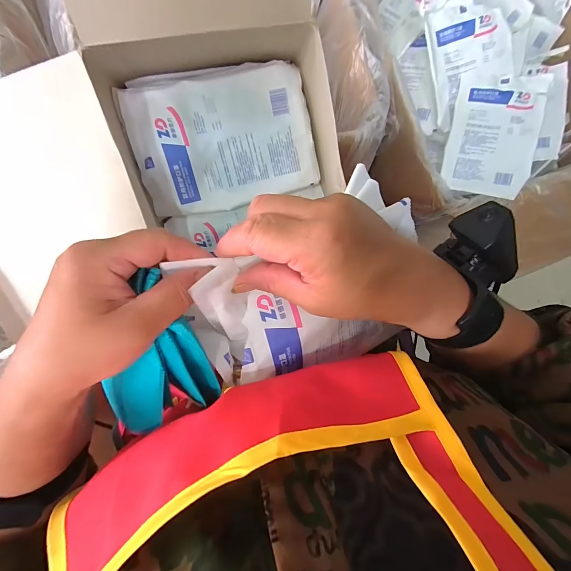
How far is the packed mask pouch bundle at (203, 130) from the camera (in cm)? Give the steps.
Opposite edges: (132, 152), (309, 117)
Physical size ≈ 20.8 cm
Size in the image = √((309 − 132)² + (152 − 117)²) = 180 px
Focal length ≈ 300 px
Depth = focal length × physical size / size in the image = 300 × 20.8 / 180 = 34.7 cm
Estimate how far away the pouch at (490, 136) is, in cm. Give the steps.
Opposite edges: (511, 76), (483, 195)
Physical size ≈ 19.7 cm
Size in the image = √((511 − 483)² + (195 − 76)²) = 122 px
Depth = focal length × physical size / size in the image = 300 × 19.7 / 122 = 48.4 cm
